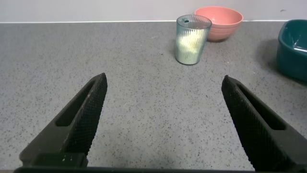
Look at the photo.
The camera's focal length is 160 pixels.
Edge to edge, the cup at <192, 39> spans seventy-three millimetres.
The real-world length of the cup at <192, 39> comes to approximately one hundred thirty-one millimetres.
